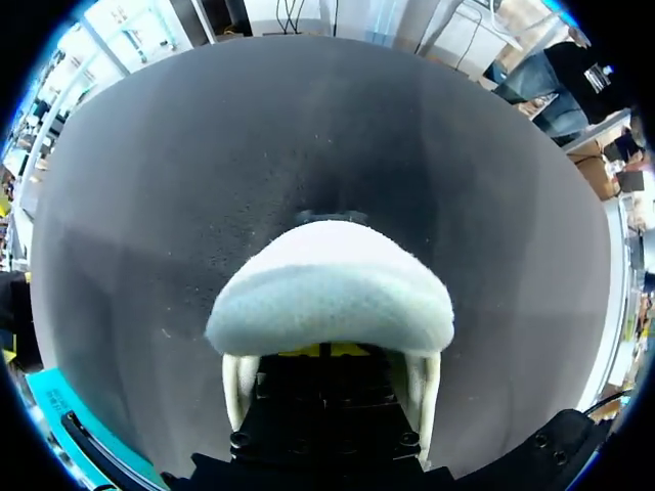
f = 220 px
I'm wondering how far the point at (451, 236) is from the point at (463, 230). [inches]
Estimated: 0.5 inches.
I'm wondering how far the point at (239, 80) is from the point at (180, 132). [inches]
Estimated: 3.2 inches.
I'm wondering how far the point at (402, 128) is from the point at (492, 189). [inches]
Estimated: 4.2 inches.
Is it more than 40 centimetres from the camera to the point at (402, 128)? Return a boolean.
False
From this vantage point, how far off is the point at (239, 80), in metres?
0.161 metres.
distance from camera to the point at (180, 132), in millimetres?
Depth: 155 millimetres.
